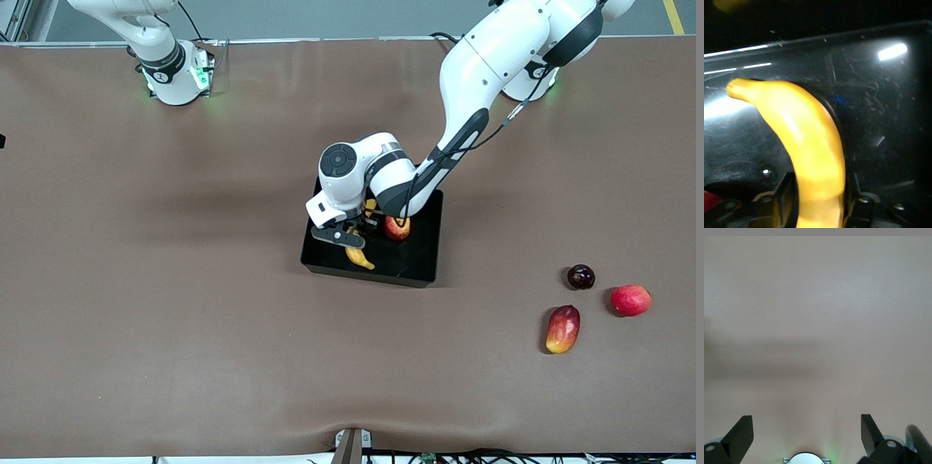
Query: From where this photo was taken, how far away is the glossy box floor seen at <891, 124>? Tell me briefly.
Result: Close to 15.1 cm.
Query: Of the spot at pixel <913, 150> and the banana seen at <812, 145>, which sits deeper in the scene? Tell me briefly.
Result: The spot at pixel <913, 150> is deeper.
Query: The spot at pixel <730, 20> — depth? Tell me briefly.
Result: That's 12.1 cm.
